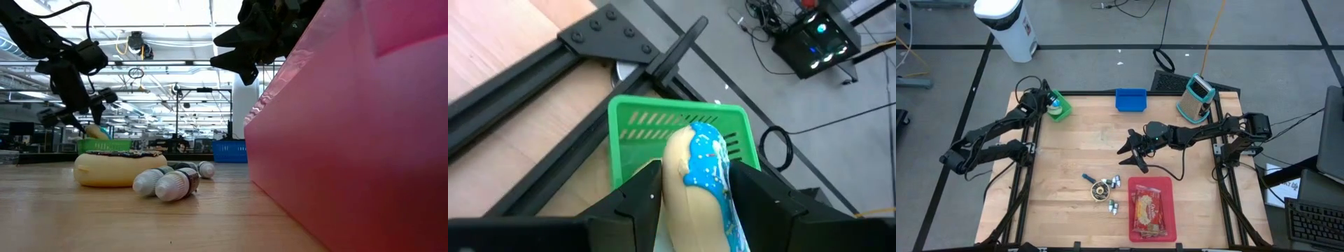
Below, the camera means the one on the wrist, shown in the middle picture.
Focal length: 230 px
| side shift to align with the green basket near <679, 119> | Left: 0.6 cm |
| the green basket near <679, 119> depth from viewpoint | 17.4 cm |
